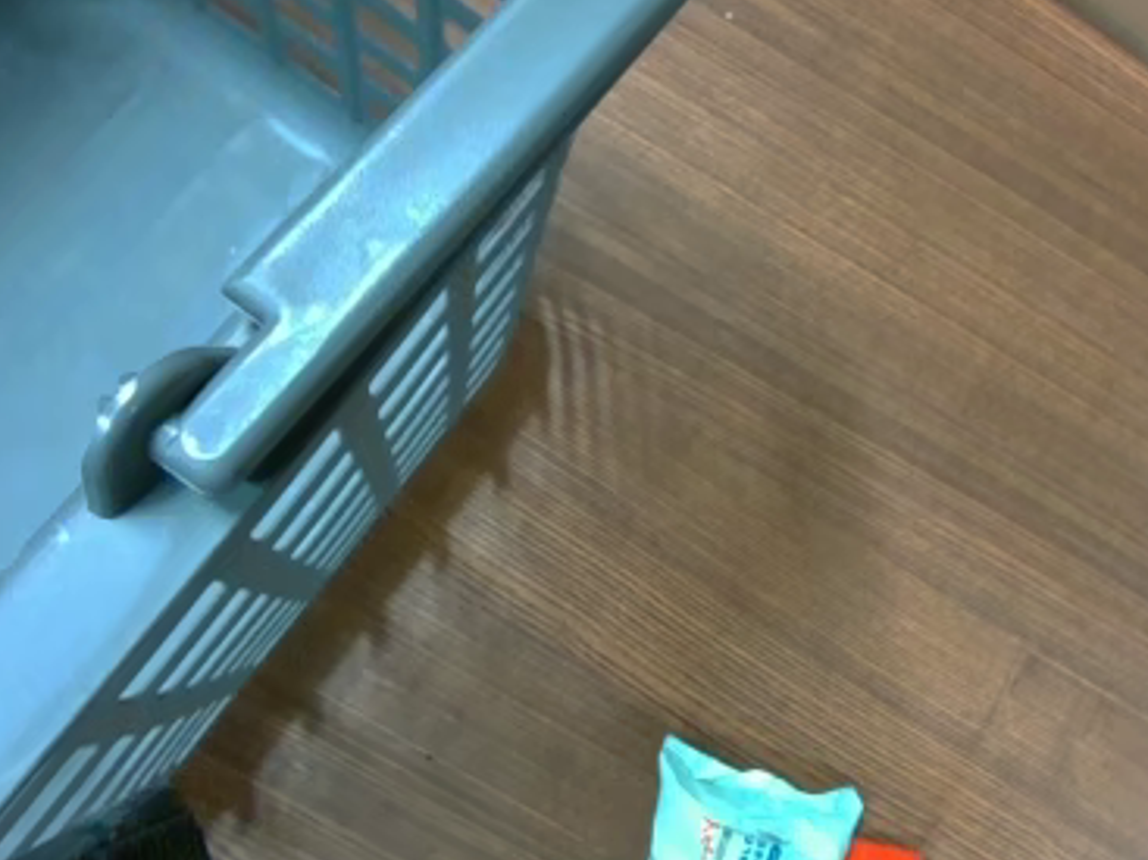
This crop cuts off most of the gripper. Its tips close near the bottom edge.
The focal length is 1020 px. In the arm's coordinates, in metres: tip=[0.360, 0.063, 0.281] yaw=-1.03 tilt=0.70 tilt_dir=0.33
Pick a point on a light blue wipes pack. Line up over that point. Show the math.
Light blue wipes pack: pixel (752, 839)
Going straight down, the gripper lands at: (570, 751)
Offset right in the picture ≈ 0.067 m
Offset up in the picture ≈ -0.031 m
Picture right, in the arm's axes = (cos(yaw), sin(yaw)) = (cos(-1.03), sin(-1.03)) = (0.515, -0.857)
Picture up, in the arm's axes = (-sin(yaw), cos(yaw)) = (0.857, 0.515)
Move = offset right · picture right + offset up · picture up = 0.067 · (0.515, -0.857) + (-0.031) · (0.857, 0.515) = (0.008, -0.073) m
Goal = tip + move = (0.360, 0.063) + (0.008, -0.073) = (0.368, -0.010) m
Distance to move = √(0.008² + (-0.073)²) = 0.073 m
Lined up to begin with (within 0.02 m)? 0.073 ≥ 0.02, so no
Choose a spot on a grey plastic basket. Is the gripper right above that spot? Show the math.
Grey plastic basket: pixel (76, 123)
Going straight down, the gripper lands at: (570, 751)
Offset right in the picture ≈ -0.191 m
Offset up in the picture ≈ 0.221 m
Picture right, in the arm's axes = (cos(yaw), sin(yaw)) = (cos(-1.03), sin(-1.03)) = (0.515, -0.857)
Picture up, in the arm's axes = (-sin(yaw), cos(yaw)) = (0.857, 0.515)
Move = offset right · picture right + offset up · picture up = -0.191 · (0.515, -0.857) + 0.221 · (0.857, 0.515) = (0.091, 0.278) m
Goal = tip + move = (0.360, 0.063) + (0.091, 0.278) = (0.451, 0.341) m
Distance to move = √(0.091² + 0.278²) = 0.293 m
Lined up (within 0.02 m)? 0.293 ≥ 0.02, so no
